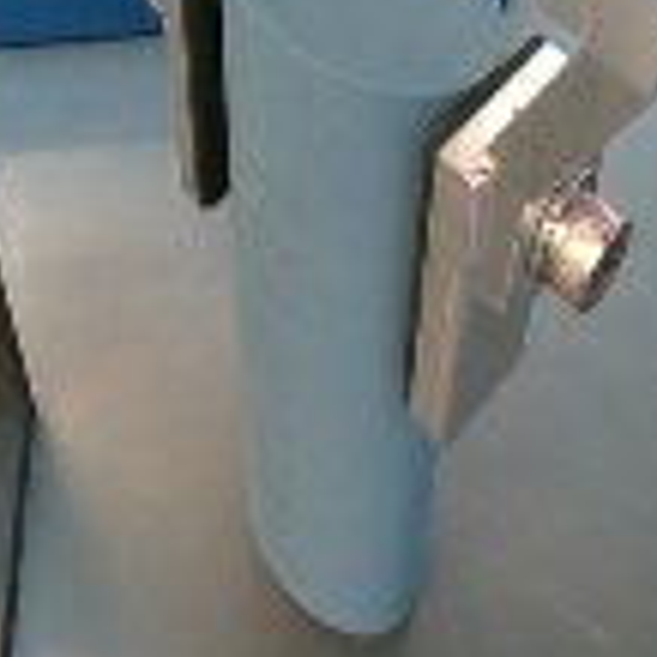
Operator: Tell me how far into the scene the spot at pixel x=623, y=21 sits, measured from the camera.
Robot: 4.0 in.
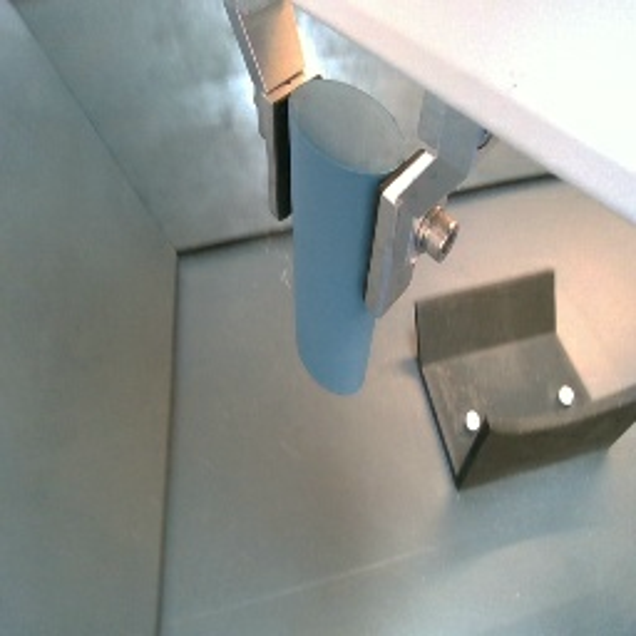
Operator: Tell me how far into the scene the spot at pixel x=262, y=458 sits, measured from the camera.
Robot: 11.6 in.
